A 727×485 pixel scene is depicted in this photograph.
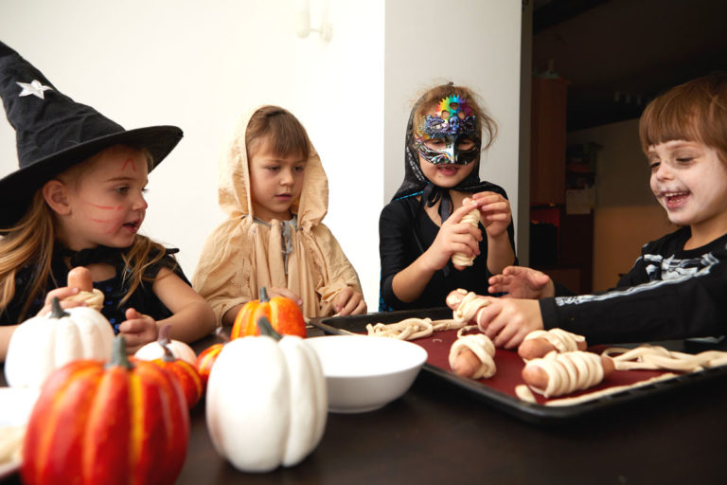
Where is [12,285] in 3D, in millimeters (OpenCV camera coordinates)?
(-850, 104, 1099)

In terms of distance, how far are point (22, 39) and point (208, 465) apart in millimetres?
3128

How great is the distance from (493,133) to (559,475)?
2.25m

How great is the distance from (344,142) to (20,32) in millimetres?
1941

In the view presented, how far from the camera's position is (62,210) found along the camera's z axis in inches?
45.7

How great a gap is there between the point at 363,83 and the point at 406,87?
27 cm

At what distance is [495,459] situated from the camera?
45cm

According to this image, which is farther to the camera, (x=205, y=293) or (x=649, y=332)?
(x=205, y=293)

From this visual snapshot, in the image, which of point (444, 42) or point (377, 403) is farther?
point (444, 42)

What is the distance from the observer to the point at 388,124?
238 cm

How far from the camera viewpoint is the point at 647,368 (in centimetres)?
70

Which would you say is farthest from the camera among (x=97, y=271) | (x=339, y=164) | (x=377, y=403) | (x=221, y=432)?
(x=339, y=164)

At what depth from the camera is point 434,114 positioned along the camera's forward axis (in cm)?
159

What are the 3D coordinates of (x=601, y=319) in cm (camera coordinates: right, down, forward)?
(45, 15, 85)

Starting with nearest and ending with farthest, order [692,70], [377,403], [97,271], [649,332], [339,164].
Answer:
[377,403]
[649,332]
[97,271]
[339,164]
[692,70]

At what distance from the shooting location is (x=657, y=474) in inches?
16.6

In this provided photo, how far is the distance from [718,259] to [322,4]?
8.98 ft

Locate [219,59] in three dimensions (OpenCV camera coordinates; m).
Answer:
(-0.98, -1.25, 3.09)

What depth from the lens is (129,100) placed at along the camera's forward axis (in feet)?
9.36

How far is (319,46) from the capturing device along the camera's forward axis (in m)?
3.04

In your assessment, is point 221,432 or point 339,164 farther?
point 339,164

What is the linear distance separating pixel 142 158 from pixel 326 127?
1.93 metres

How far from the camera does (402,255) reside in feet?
5.55
